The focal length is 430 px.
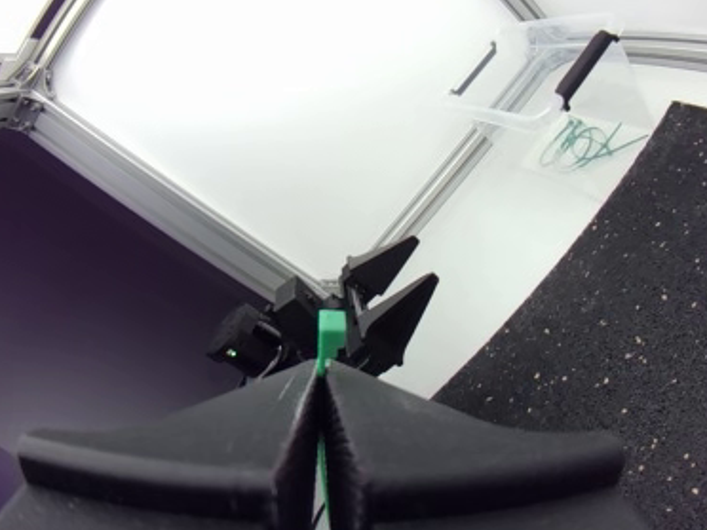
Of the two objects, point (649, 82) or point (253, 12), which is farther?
point (253, 12)

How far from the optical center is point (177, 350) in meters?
1.676

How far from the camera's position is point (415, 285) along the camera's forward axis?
0.364 meters

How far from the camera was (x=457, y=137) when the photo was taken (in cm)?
80.4

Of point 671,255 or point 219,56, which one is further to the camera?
point 219,56

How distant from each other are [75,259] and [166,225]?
1.041m

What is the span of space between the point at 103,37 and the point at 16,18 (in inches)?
7.22

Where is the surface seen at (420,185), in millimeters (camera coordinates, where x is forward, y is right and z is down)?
(830, 133, -155)

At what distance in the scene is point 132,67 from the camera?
0.630m

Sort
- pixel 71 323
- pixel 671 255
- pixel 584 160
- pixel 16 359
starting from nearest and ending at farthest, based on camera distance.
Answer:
1. pixel 671 255
2. pixel 584 160
3. pixel 16 359
4. pixel 71 323

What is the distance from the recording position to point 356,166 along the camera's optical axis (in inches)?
31.10

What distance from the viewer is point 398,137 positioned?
0.783 m

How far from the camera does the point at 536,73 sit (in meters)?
0.693

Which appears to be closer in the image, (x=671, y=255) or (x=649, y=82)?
(x=671, y=255)

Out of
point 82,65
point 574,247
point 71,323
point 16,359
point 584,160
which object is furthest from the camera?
point 71,323

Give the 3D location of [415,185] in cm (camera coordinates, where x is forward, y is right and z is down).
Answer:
(82.8, 12.1, -15.5)

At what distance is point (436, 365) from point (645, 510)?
0.363m

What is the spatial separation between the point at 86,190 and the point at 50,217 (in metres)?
0.257

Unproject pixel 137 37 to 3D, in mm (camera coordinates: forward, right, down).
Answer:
(610, -371, -399)

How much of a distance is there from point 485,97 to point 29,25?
842mm

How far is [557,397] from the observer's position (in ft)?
1.280

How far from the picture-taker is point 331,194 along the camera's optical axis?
803 millimetres

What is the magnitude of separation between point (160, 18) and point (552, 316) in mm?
754
